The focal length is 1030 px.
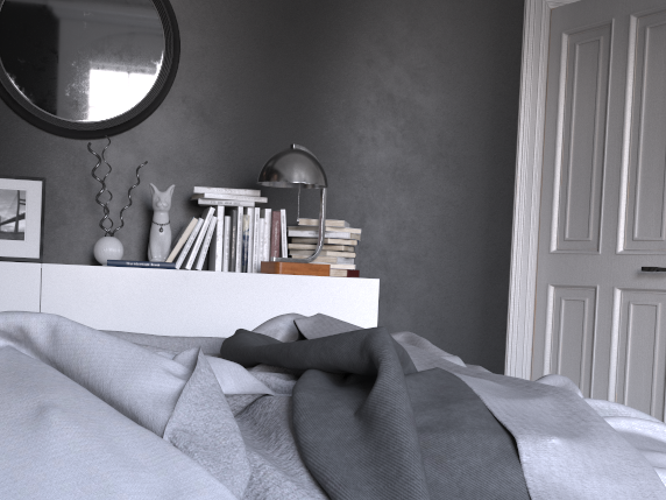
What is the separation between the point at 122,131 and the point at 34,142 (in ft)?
1.36

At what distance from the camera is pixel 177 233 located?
513cm

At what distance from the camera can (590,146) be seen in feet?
17.5

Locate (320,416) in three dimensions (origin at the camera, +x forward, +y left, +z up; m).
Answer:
(1.52, 0.02, -0.25)

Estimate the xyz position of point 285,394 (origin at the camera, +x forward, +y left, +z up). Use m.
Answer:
(1.85, 0.08, -0.26)

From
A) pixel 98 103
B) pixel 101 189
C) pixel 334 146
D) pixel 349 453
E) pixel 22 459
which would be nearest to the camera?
pixel 22 459

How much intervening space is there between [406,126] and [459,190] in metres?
0.44

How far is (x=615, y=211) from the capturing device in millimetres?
5123

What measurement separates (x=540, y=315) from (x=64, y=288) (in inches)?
101

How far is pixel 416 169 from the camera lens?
17.9ft

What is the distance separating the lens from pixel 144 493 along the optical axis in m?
1.29

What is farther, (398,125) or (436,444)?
(398,125)

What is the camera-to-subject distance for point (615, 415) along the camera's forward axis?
1.82 m

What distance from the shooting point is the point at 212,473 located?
4.44 feet

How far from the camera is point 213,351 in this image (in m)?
2.74

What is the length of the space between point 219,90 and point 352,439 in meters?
3.92

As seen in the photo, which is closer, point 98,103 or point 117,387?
point 117,387

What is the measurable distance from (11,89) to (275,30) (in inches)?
51.4

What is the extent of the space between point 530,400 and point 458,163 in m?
3.89

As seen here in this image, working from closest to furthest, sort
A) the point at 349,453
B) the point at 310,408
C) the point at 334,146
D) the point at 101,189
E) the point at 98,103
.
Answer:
the point at 349,453 → the point at 310,408 → the point at 101,189 → the point at 98,103 → the point at 334,146

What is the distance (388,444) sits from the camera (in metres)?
1.40

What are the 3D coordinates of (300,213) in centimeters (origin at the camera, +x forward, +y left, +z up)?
(529, 16, 18)

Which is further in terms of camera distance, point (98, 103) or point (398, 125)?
point (398, 125)
